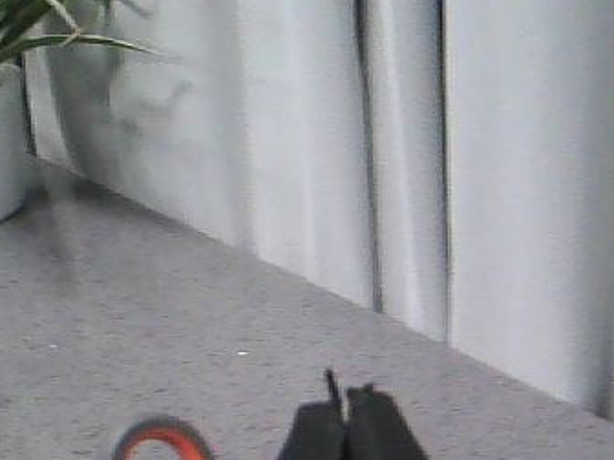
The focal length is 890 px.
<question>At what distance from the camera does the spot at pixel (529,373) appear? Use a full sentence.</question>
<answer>The distance between the lens and the spot at pixel (529,373) is 55.0 centimetres.</answer>
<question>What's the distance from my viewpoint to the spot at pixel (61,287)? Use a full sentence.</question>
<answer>The spot at pixel (61,287) lies at roughly 73.2 centimetres from the camera.</answer>
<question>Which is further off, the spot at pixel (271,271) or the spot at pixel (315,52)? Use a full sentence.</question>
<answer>From the camera's viewpoint, the farther of the spot at pixel (271,271) and the spot at pixel (315,52) is the spot at pixel (271,271).</answer>
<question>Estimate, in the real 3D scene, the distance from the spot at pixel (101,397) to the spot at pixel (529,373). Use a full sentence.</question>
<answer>The straight-line distance between the spot at pixel (101,397) and the spot at pixel (529,373) is 26.8 centimetres.</answer>
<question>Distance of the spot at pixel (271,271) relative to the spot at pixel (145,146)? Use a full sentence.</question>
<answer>distance from the spot at pixel (145,146) to the spot at pixel (271,271) is roughly 20.2 centimetres</answer>
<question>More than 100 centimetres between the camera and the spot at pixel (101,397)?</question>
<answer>no</answer>
